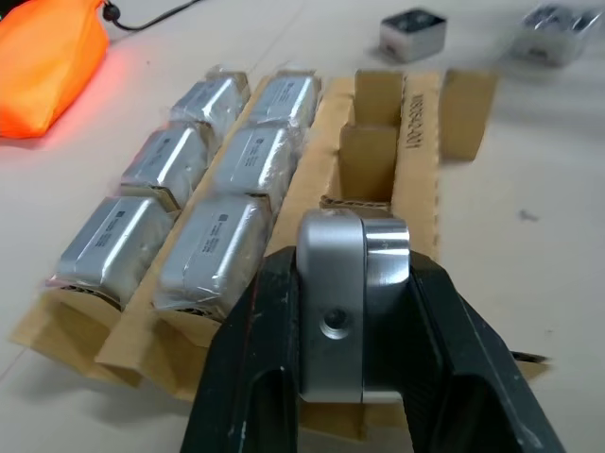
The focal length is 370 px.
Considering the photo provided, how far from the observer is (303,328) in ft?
0.253

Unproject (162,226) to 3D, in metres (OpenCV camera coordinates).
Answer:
(-0.053, -0.001, 0.140)

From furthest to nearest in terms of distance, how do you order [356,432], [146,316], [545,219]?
[545,219] > [146,316] > [356,432]

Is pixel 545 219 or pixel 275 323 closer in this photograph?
pixel 275 323

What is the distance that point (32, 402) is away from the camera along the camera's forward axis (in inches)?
5.26

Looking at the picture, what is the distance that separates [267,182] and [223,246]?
0.106 feet

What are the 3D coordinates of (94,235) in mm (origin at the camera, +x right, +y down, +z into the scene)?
(-71, 2, 127)

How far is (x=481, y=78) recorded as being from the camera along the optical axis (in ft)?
0.539

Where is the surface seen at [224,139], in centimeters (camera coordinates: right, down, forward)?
(-3.8, -4.4, 18.1)

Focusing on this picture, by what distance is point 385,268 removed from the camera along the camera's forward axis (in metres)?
0.076

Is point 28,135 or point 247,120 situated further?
point 28,135

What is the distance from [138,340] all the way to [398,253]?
0.282ft

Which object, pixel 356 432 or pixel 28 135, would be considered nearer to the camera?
pixel 356 432

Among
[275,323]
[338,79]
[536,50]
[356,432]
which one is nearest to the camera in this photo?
[275,323]

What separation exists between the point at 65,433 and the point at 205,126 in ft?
0.440

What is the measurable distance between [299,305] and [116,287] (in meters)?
0.073

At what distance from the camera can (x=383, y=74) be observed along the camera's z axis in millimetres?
180

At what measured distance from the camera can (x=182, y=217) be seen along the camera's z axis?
14.4cm

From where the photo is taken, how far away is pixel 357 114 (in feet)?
0.635

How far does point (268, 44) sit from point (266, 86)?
16.9 centimetres

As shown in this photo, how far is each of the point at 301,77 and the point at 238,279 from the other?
12.1cm

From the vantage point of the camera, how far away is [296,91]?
0.179 m

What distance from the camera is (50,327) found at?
0.134 meters
